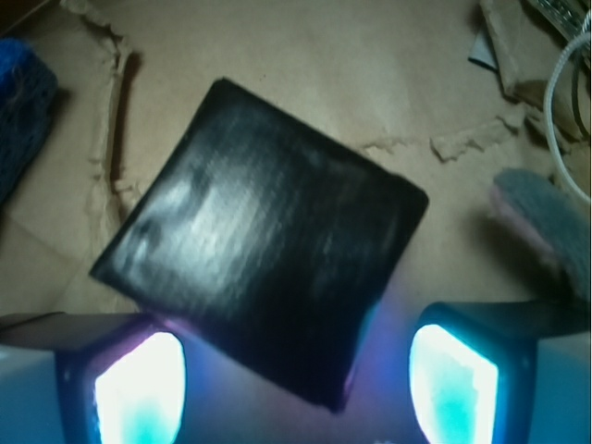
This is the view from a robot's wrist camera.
Seen from the camera, the surface at (77,248) lies at a depth of 7.3 cm.
The depth at the surface at (402,58) is 8.0 cm.
From where the picture was taken, the surface at (27,191) is about 7.6 cm away.
The estimated depth of the surface at (506,108) from the camera is 7.6 cm.
Looking through the camera, the surface at (58,221) is about 7.5 cm away.
The z-distance from the camera to the surface at (57,71) is 8.1 cm.
The Euclidean distance from the surface at (402,58) to the surface at (540,92) measures 3.7 cm.
